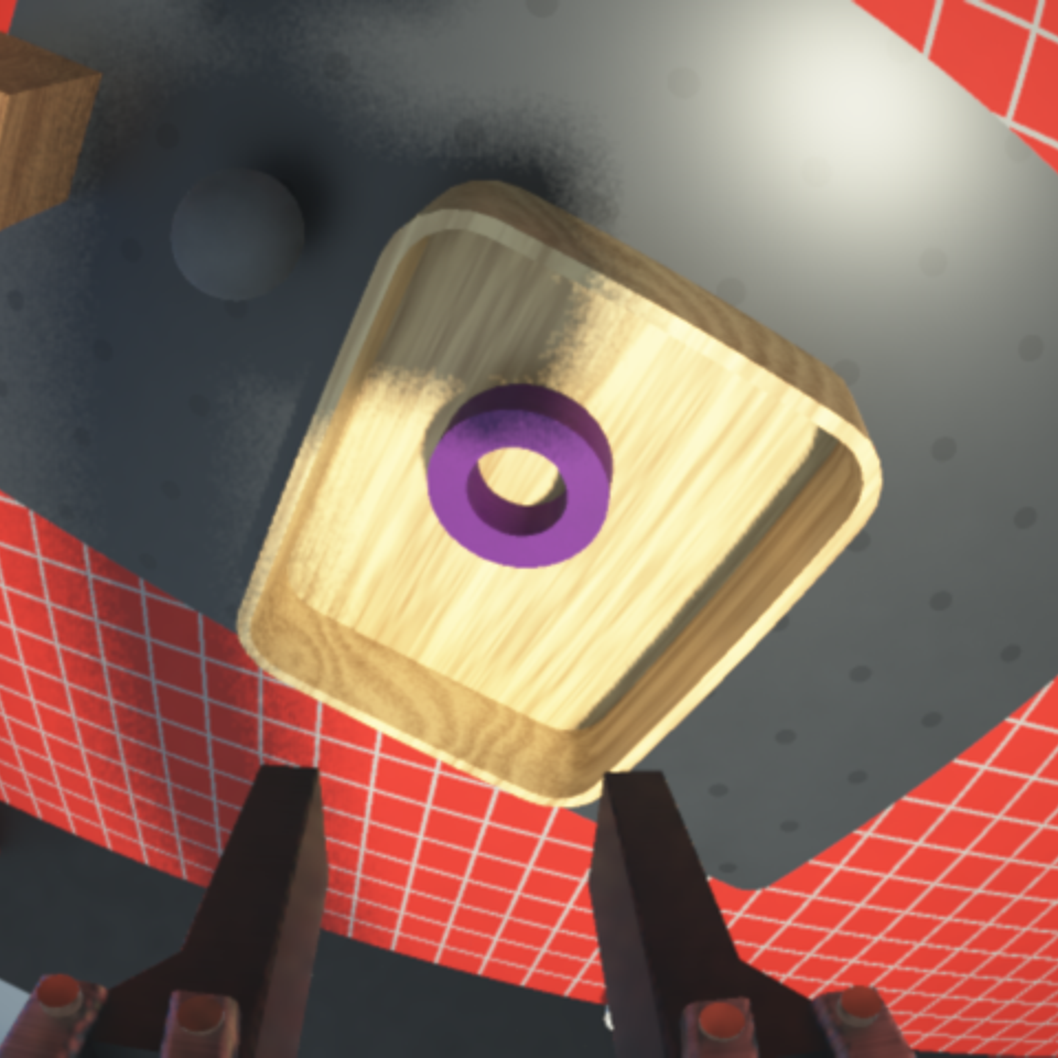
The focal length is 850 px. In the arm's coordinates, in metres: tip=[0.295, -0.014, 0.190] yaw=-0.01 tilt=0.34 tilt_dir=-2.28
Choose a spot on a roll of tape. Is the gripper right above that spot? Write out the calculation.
Roll of tape: pixel (505, 519)
Spot straight below the gripper: (582, 366)
Offset right in the picture: about -0.019 m
Offset up in the picture: about -0.052 m
Picture right, in the arm's axes = (cos(yaw), sin(yaw)) = (cos(-0.01), sin(-0.01)) = (1.000, -0.010)
Picture up, in the arm's axes = (-sin(yaw), cos(yaw)) = (0.010, 1.000)
Move = offset right * picture right + offset up * picture up = -0.019 * (1.000, -0.010) + (-0.052) * (0.010, 1.000) = (-0.020, -0.052) m
Target = tip + move = (0.295, -0.014) + (-0.020, -0.052) = (0.275, -0.066) m
Length of the move = sqrt((-0.020)^2 + (-0.052)^2) = 0.056 m
Lined up (within 0.02 m)? 0.056 >= 0.02, so no
